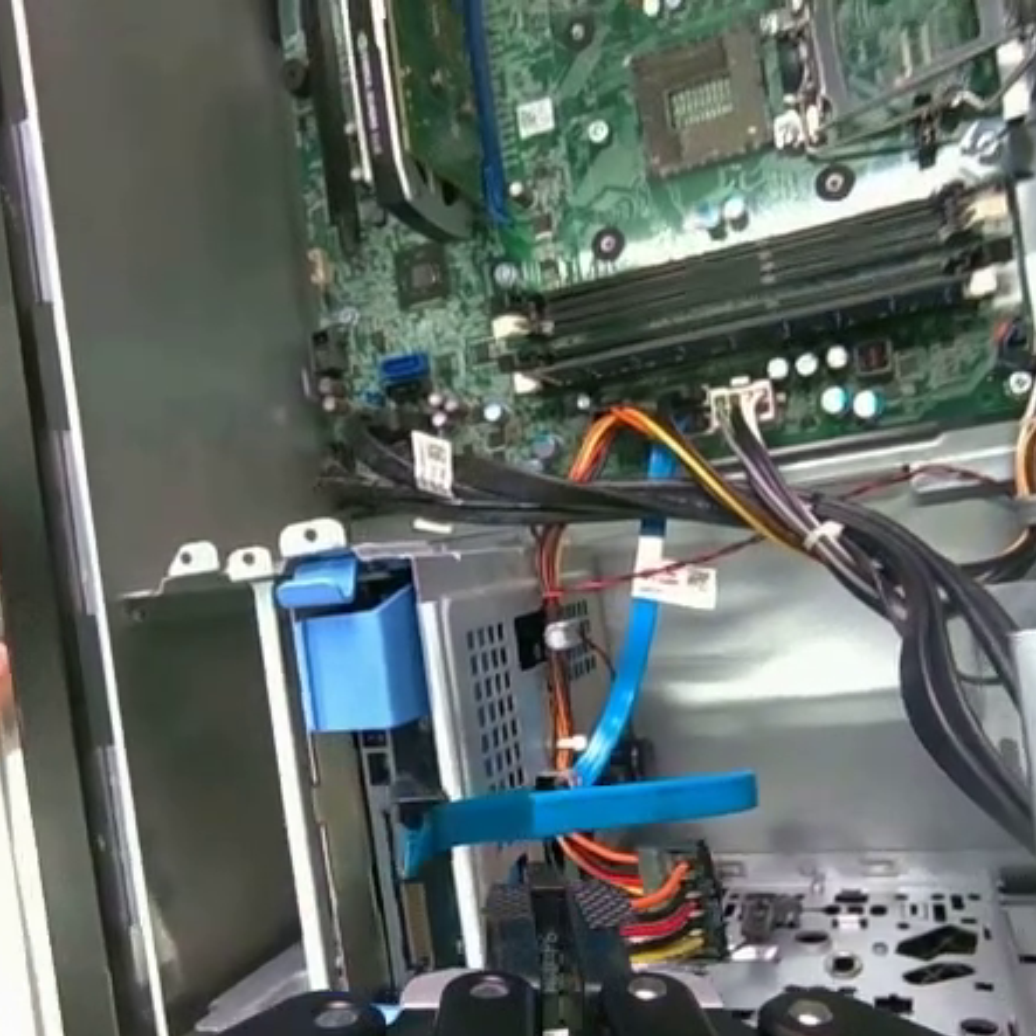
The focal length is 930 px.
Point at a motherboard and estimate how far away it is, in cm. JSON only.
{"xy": [583, 204], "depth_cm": 32.6}
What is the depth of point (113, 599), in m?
0.228
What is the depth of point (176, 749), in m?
0.250
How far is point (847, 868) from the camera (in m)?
0.322
